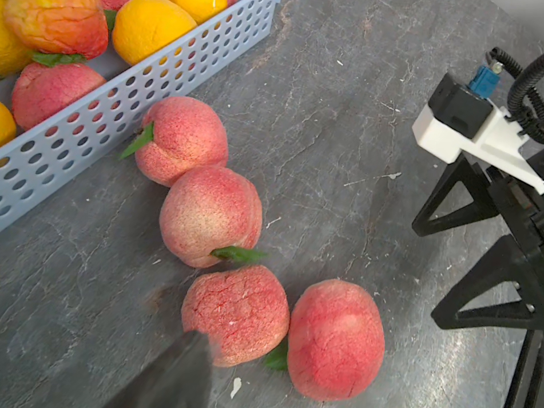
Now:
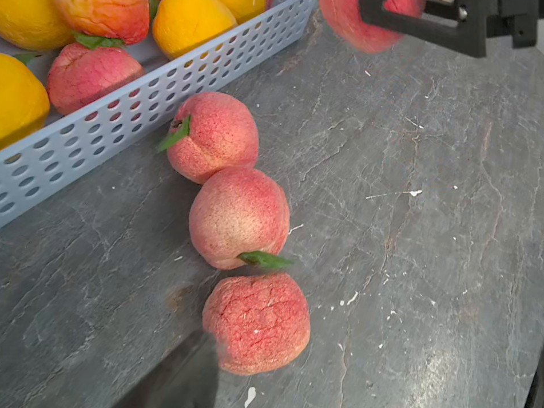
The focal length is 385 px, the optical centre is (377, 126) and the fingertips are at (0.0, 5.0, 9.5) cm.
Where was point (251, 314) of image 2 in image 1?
[225, 307]
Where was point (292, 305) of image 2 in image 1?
[267, 295]
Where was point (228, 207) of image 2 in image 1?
[194, 206]
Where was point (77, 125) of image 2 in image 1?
[37, 141]
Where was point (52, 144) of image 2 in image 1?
[15, 162]
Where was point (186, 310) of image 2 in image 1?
[167, 310]
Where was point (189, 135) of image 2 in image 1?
[153, 141]
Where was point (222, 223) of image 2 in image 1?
[188, 222]
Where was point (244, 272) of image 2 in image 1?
[220, 268]
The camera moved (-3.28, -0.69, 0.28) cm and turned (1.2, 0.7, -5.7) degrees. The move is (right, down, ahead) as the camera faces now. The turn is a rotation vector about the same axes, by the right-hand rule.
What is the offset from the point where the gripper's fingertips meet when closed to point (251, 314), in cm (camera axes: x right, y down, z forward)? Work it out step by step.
Same point in image 1: (225, 307)
Lens distortion: small
With the camera's turn undone = (225, 307) rotated by (-1.2, -0.7, 5.7) degrees = (200, 301)
Disparity in x = 200 - 251 = -51 px
Pixels from centre = 200 - 377 = -177 px
Depth = (focal length × move right - pixels from centre × move ahead) / disparity = (385 × (-3.28) - (-177) × 0.28) / (-51) = (-1262.8 - (-49.56)) / (-51) = -1213.24 / (-51) = 23.8 cm
Right of the camera ≈ -7.8 cm
Down from the camera ≈ 10.8 cm
From the fingertips = (right, down, depth) - fingertips = (-7.8, 10.8, 23.8) - (0.0, 5.0, 9.5) = (-7.8, 5.8, 14.3) cm
Between the fingers? no
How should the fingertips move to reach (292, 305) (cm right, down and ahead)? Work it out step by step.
Same point in image 1: (267, 295)
Lens distortion: small
With the camera's turn undone = (267, 295) rotated by (-1.2, -0.7, 5.7) degrees = (244, 293)
Disparity in x = 244 - 292 = -48 px
Pixels from centre = 244 - 377 = -133 px
Depth = (focal length × move right - pixels from centre × move ahead) / disparity = (385 × (-3.28) - (-133) × 0.28) / (-48) = (-1262.8 - (-37.24)) / (-48) = -1225.56 / (-48) = 25.5 cm
Right of the camera ≈ -5.6 cm
Down from the camera ≈ 11.0 cm
From the fingertips = (right, down, depth) - fingertips = (-5.6, 11.0, 25.5) - (0.0, 5.0, 9.5) = (-5.6, 6.0, 16.0) cm
Between the fingers? no
